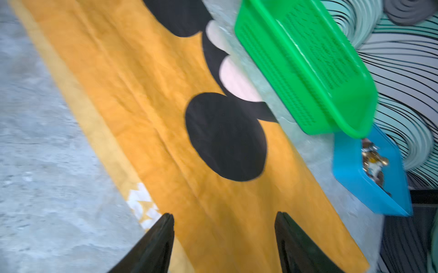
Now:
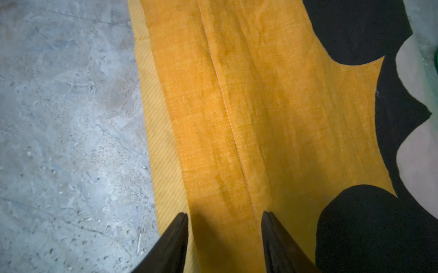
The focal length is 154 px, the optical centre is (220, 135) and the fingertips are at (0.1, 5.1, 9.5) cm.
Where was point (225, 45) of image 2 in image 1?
[102, 29]
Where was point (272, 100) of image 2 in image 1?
[143, 59]
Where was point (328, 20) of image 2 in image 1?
[164, 14]
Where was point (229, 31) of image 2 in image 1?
[100, 22]
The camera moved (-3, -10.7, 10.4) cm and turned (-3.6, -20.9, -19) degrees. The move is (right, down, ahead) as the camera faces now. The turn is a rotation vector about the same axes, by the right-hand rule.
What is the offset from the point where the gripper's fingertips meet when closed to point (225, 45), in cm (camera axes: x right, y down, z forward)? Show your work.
In image 1: (102, 29)
Lens distortion: small, but non-square pixels can throw off triangulation
Estimated depth ≈ 11.6 cm
Right of the camera ≈ 0.4 cm
Down from the camera ≈ -6.4 cm
Offset = (right, down, depth) − fingertips = (0.4, -6.4, 11.6) − (0.1, 5.1, 9.5) = (0.3, -11.5, 2.1) cm
If I closed now, would that point be between the fingertips? no
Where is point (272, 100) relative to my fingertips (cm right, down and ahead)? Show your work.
In image 1: (143, 59)
Lens distortion: small, but non-square pixels can throw off triangulation
Estimated depth ≈ 12.2 cm
Right of the camera ≈ 4.1 cm
Down from the camera ≈ -2.6 cm
Offset = (right, down, depth) − fingertips = (4.1, -2.6, 12.2) − (0.1, 5.1, 9.5) = (4.0, -7.7, 2.7) cm
If I closed now, would that point be between the fingertips? no
